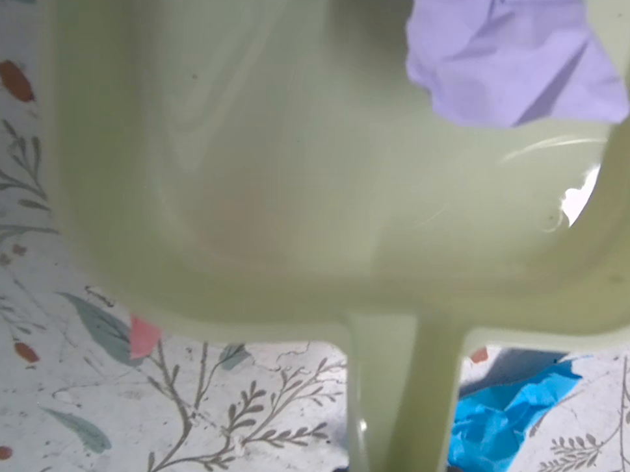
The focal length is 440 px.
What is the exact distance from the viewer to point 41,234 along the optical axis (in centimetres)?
14.4

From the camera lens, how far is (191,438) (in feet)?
0.565

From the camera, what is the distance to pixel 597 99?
68 millimetres

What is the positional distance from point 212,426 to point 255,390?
0.078ft

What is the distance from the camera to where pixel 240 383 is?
6.24 inches

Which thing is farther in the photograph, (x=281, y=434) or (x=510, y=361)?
(x=281, y=434)

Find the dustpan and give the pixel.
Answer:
[248, 126]

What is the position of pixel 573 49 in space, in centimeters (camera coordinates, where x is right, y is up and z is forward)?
(4.2, 2.9, 6.6)

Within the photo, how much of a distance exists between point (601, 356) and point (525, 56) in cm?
11.6

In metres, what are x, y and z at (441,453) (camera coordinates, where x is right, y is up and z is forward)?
(0.022, -0.036, 0.073)

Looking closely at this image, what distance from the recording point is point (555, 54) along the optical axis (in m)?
0.066

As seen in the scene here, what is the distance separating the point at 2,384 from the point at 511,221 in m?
0.175

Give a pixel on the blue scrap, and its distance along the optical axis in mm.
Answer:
(504,423), 141 mm

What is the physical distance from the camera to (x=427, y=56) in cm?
7.0

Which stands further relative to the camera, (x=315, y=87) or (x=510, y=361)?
(x=510, y=361)

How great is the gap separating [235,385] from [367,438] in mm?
91

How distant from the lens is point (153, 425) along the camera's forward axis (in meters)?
0.171

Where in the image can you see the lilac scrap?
(498, 32)

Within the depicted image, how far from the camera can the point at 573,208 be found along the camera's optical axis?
0.096 metres

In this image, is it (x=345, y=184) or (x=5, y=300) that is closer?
(x=345, y=184)
